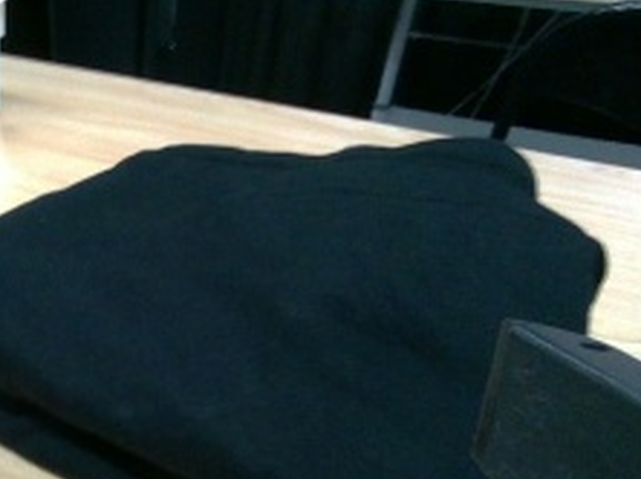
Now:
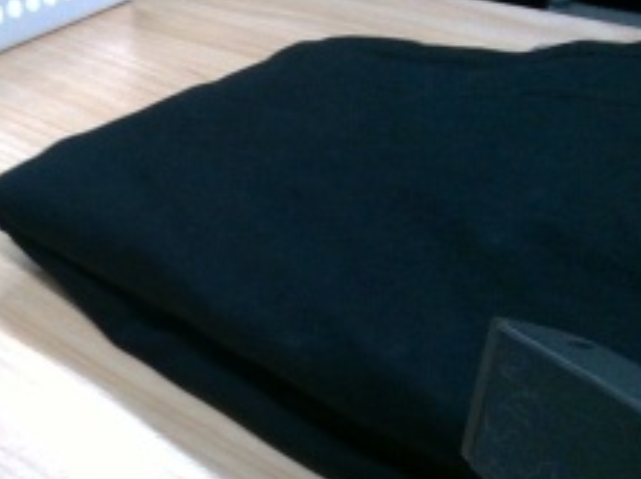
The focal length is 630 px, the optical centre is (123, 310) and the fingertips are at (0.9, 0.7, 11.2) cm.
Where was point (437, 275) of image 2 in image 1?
[244, 346]
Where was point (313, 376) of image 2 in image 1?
[144, 442]
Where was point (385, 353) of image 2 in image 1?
[200, 415]
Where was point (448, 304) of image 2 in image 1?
[252, 369]
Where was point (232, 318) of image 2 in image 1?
[73, 397]
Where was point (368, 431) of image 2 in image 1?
out of view
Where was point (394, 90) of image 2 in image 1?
[219, 190]
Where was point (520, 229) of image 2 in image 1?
[313, 302]
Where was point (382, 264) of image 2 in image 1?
[199, 339]
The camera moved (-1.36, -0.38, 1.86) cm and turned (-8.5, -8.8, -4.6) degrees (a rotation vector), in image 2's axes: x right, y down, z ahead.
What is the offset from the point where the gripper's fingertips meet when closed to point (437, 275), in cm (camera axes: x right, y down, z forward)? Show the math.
Match in image 1: (244, 346)
Lens distortion: small
With the camera's turn undone = (244, 346) rotated by (8.5, 8.8, 4.6) degrees = (349, 266)
Disparity in x = 349 − 437 = -88 px
Pixels from centre = 349 − 123 = 226 px
Depth = (focal length × move right − pixels from centre × move ahead) ÷ disparity = (630 × (-1.36) − 226 × 1.86) ÷ (-88) = (-856.8 − 420.36) ÷ (-88) = -1277.16 ÷ (-88) = 14.5 cm
Right of the camera = (x − centre x) × depth ÷ focal length = (437 − 123) × 14.5 ÷ 630 = 7.2 cm
Down from the camera = (y − centre y) × depth ÷ focal length = (275 − 310) × 14.5 ÷ 630 = -0.8 cm
Offset = (right, down, depth) − fingertips = (7.2, -0.8, 14.5) − (0.9, 0.7, 11.2) = (6.3, -1.5, 3.3) cm
Between the fingers? no
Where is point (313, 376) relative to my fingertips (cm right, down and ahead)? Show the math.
Match in image 1: (144, 442)
Lens distortion: small
With the camera's turn undone = (144, 442) rotated by (8.5, 8.8, 4.6) degrees = (234, 353)
Disparity in x = 234 − 313 = -79 px
Pixels from centre = 234 − 123 = 111 px
Depth = (focal length × move right − pixels from centre × move ahead) ÷ disparity = (630 × (-1.36) − 111 × 1.86) ÷ (-79) = (-856.8 − 206.46) ÷ (-79) = -1063.26 ÷ (-79) = 13.5 cm
Right of the camera = (x − centre x) × depth ÷ focal length = (313 − 123) × 13.5 ÷ 630 = 4.1 cm
Down from the camera = (y − centre y) × depth ÷ focal length = (376 − 310) × 13.5 ÷ 630 = 1.4 cm
Offset = (right, down, depth) − fingertips = (4.1, 1.4, 13.5) − (0.9, 0.7, 11.2) = (3.2, 0.7, 2.3) cm
Between the fingers? no
